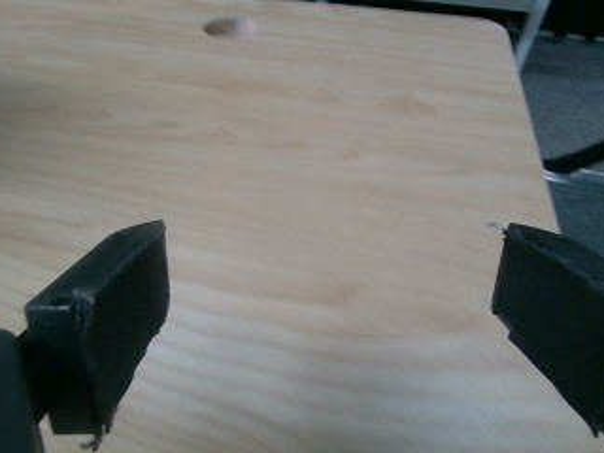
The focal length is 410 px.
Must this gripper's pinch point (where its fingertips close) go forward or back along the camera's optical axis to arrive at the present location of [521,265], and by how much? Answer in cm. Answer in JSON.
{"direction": "back", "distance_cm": 2.5}

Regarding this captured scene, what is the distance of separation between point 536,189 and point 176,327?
0.20 metres

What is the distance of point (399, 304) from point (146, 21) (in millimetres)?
369

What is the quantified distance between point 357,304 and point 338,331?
16mm

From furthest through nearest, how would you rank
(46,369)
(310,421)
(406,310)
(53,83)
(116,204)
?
(53,83)
(116,204)
(406,310)
(310,421)
(46,369)

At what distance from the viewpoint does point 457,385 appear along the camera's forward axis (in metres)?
0.15

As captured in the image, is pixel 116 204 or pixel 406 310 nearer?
pixel 406 310

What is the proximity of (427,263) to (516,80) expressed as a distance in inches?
8.34

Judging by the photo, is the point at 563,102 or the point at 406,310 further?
the point at 563,102

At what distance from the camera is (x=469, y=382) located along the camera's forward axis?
0.503 feet

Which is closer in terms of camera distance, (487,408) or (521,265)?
(521,265)

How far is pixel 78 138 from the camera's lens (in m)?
0.25

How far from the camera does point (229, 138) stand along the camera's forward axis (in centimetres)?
25.7

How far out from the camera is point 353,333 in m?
0.17

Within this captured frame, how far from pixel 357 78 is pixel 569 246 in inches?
10.31

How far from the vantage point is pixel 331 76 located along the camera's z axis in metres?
0.32

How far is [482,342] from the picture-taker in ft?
0.54

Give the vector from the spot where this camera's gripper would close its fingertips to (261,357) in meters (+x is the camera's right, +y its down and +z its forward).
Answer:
(-0.021, 0.044, 0.045)

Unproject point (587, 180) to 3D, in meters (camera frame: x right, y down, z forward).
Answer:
(0.802, -0.130, 1.168)

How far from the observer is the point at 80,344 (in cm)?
6.2

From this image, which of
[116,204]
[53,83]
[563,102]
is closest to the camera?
[116,204]

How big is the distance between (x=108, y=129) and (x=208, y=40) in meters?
0.15

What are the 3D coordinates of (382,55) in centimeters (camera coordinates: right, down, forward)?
(6.7, -14.3, 34.5)

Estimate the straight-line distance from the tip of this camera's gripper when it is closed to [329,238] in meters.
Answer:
0.09

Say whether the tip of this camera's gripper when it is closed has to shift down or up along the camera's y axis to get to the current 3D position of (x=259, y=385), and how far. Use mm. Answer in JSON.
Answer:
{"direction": "down", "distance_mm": 52}

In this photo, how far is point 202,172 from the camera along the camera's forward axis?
0.767 feet

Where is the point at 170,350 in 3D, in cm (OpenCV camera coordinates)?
(-5.1, 4.8, 15.9)
